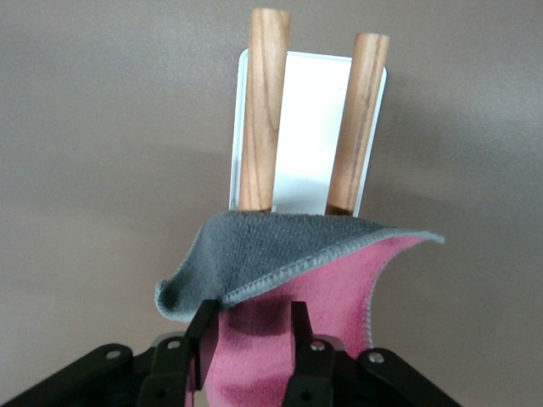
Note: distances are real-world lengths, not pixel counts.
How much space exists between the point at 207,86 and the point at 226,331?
0.186 metres

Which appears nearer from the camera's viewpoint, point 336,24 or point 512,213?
point 336,24

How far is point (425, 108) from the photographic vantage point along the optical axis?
24.7 centimetres

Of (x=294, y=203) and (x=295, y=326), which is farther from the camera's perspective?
(x=294, y=203)

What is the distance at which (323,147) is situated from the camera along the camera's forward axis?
0.859 ft

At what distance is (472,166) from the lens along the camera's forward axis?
0.257 metres

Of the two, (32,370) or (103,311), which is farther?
(32,370)

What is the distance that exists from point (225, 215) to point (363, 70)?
0.300 feet

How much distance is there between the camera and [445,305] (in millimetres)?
298

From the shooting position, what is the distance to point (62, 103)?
273mm

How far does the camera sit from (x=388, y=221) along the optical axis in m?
0.278

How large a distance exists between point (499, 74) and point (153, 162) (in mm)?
277

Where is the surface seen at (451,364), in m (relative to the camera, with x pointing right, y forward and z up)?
(0.173, 0.318, -0.153)

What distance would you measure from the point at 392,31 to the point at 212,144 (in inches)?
6.26

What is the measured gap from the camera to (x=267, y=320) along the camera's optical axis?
16.1 cm

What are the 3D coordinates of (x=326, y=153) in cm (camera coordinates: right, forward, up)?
(4.2, 26.3, 4.3)

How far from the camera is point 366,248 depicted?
16.7 cm
